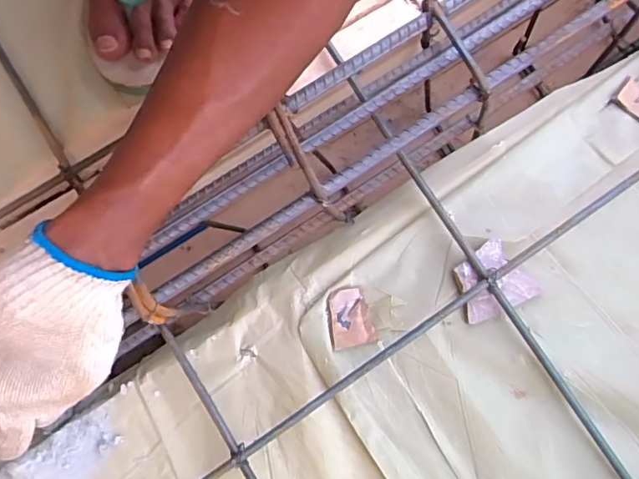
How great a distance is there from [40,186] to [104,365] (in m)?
0.17

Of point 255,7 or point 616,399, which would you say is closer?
point 255,7

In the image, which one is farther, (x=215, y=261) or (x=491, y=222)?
(x=491, y=222)

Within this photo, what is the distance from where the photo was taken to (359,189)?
0.45m

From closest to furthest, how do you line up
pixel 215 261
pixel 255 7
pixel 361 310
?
pixel 255 7 → pixel 215 261 → pixel 361 310

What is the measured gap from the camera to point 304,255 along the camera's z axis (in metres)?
0.45

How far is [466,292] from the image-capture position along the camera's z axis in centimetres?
40.3

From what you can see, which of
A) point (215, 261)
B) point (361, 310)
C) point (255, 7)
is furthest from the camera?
point (361, 310)

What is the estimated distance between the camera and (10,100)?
452 mm

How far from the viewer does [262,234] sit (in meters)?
0.39

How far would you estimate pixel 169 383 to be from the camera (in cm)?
42.7

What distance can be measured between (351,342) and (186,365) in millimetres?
128

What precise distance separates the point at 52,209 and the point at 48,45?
14.1cm

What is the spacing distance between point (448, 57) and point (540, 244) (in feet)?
0.54

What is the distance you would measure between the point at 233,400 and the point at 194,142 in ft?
0.69

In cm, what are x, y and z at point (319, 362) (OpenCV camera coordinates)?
(0.0, 9.7, 41.6)

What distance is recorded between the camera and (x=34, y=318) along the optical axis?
333 mm

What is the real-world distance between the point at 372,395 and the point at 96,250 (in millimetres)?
227

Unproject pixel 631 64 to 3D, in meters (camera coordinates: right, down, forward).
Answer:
(0.265, -0.149, 0.434)

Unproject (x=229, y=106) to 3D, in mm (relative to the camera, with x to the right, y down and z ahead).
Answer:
(-55, -82, 326)

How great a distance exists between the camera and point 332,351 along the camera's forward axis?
41.4 cm

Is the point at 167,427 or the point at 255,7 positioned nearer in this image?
the point at 255,7

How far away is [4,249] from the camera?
17.45 inches
